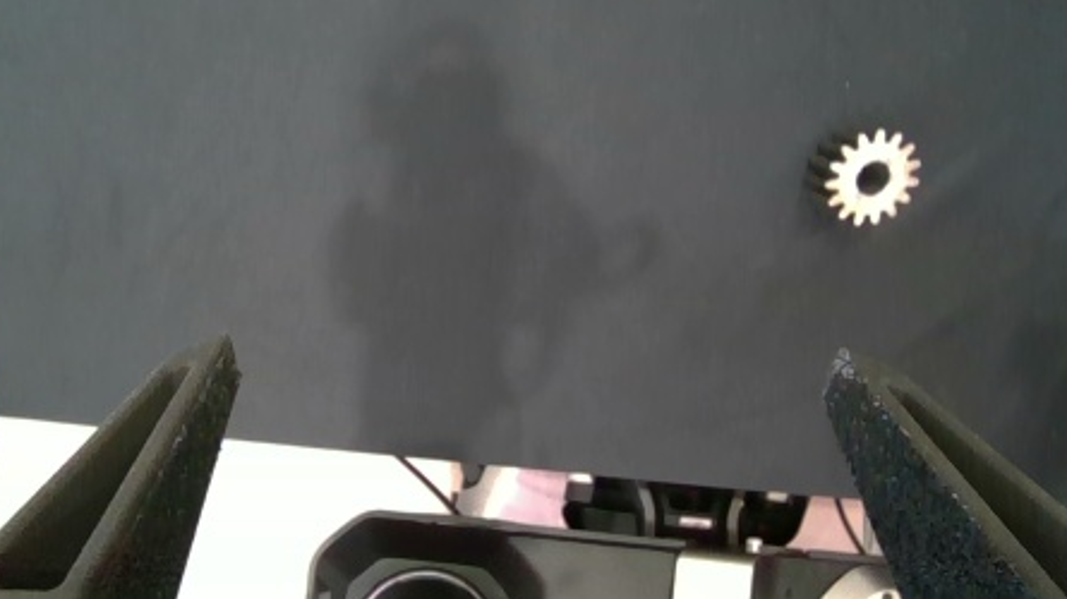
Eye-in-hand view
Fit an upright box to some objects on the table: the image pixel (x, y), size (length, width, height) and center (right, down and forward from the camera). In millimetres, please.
small metal gear: [864, 178]; [50, 40, 25]; [154, -56, 382] mm

